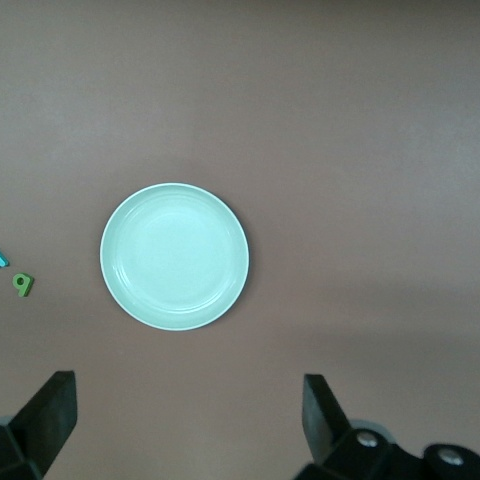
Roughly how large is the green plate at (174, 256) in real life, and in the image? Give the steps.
True size ≈ 20.0 cm
Edge pixels: (100, 257), (249, 257)
Size in the image = 249 - 100 = 149 px
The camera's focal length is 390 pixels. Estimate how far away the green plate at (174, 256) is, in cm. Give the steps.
Depth = focal length × true size / size in the image = 390 × 20.0 / 149 = 52.3 cm
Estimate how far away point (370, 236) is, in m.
0.517
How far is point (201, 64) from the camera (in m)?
0.503
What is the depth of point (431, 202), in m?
0.506
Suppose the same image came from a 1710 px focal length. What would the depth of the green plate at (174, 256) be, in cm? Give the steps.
Depth = focal length × true size / size in the image = 1710 × 20.0 / 149 = 229.5 cm
